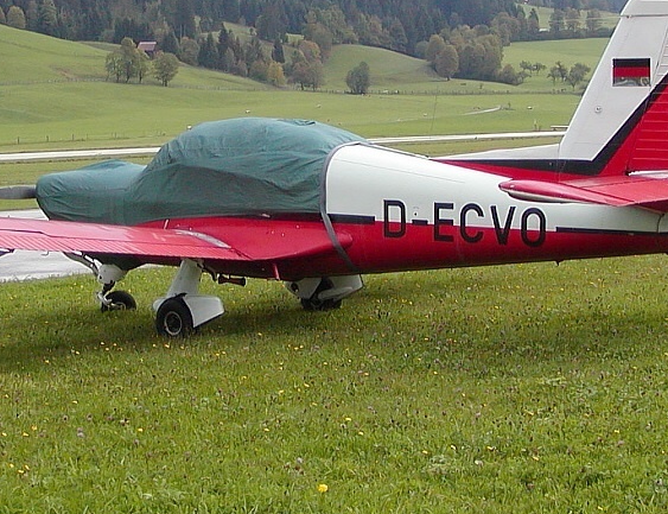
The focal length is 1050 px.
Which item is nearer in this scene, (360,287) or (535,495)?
(535,495)

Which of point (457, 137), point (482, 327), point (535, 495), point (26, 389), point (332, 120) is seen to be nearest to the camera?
point (535, 495)

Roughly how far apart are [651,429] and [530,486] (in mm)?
1400

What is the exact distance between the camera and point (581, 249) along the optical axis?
1053 centimetres

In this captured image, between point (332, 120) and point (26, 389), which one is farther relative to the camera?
point (332, 120)

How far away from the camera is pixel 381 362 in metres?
10.2

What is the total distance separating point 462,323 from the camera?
39.4 ft

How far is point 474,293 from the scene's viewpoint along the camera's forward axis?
14.0 m

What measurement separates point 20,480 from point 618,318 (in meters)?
7.14

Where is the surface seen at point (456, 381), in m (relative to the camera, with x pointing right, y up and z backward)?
(1.06, -1.08, -9.26)

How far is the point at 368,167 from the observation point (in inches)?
463

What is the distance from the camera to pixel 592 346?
10425 millimetres

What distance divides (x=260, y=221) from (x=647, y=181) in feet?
14.2

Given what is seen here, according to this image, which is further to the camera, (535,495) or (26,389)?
(26,389)

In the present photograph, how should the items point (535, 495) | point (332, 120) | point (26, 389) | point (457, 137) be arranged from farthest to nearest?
1. point (332, 120)
2. point (457, 137)
3. point (26, 389)
4. point (535, 495)

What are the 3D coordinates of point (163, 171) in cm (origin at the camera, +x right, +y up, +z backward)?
(-212, 106, -1303)

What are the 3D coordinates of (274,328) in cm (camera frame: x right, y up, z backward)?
(-70, -83, -1241)

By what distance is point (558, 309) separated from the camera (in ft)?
41.1

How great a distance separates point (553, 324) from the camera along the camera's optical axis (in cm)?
1162

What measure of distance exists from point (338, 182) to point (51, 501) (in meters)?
6.14

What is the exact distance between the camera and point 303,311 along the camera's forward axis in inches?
530

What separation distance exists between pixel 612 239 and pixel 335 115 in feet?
225

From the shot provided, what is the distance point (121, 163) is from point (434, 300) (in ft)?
15.0
